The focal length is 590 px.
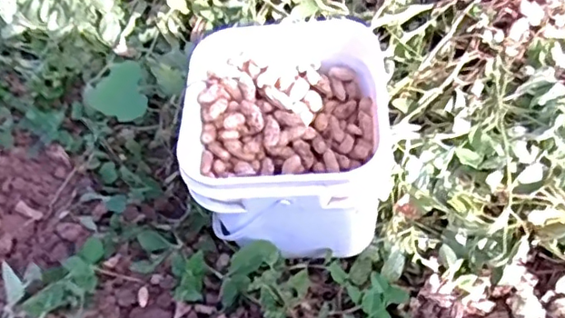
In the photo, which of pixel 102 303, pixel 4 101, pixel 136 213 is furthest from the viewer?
pixel 4 101

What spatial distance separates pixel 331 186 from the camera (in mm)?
555

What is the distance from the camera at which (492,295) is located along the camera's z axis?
707 millimetres

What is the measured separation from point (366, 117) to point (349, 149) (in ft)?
0.142

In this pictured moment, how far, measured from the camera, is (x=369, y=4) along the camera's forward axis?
0.863 meters

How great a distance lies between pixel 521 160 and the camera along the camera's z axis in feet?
2.312

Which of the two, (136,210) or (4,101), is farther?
(4,101)

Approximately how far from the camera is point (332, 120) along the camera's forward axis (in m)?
0.669

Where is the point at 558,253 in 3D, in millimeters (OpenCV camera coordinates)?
(325, 111, 695)

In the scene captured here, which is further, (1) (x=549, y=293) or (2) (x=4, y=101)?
(2) (x=4, y=101)

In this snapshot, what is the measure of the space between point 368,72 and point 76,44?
1.473 ft

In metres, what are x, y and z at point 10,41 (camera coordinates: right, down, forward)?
(-0.409, -0.177, 0.886)

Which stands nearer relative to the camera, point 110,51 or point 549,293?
point 549,293

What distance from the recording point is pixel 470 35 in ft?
2.476

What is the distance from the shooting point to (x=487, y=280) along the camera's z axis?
711mm

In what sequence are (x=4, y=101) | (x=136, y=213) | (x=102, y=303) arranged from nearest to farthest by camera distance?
(x=102, y=303) → (x=136, y=213) → (x=4, y=101)

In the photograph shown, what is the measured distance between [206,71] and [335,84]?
15.0cm

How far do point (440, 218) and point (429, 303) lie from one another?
0.392 ft

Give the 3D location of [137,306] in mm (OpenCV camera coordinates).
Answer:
(-158, 161, 642)

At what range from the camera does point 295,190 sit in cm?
55.2

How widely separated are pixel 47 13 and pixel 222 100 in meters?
0.391

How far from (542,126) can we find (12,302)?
0.611 m

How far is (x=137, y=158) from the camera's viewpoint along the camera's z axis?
0.804 metres
